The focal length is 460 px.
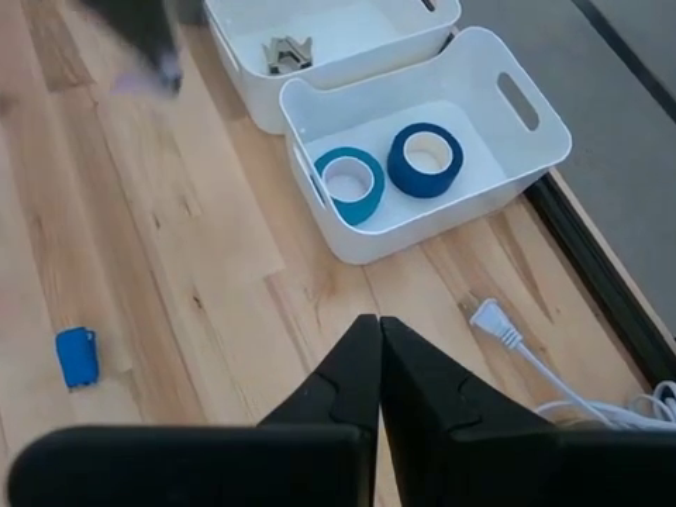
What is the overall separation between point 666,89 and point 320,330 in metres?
1.902

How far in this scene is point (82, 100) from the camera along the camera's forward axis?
0.405 m

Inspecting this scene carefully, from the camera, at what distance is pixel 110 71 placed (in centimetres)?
42.0

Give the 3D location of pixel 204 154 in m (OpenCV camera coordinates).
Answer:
(-0.116, -0.086, 0.398)

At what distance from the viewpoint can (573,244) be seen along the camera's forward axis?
386mm

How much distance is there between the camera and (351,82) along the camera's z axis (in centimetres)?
37.4

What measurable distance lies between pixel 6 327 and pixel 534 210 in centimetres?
43.4

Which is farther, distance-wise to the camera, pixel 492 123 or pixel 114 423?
pixel 492 123

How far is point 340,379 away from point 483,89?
0.390 meters

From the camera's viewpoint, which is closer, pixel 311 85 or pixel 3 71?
pixel 311 85

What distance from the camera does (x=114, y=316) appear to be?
13.34 inches

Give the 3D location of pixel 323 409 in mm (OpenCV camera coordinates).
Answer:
(-2, 21, 62)

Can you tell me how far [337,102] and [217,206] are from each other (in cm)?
13.1

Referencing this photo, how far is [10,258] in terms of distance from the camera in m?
0.346

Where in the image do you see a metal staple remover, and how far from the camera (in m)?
(289, 52), 0.421 m

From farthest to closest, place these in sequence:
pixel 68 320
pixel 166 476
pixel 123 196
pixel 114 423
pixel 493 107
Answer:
pixel 493 107
pixel 123 196
pixel 68 320
pixel 114 423
pixel 166 476

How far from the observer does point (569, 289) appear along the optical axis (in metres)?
0.386

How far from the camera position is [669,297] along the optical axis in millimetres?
1325
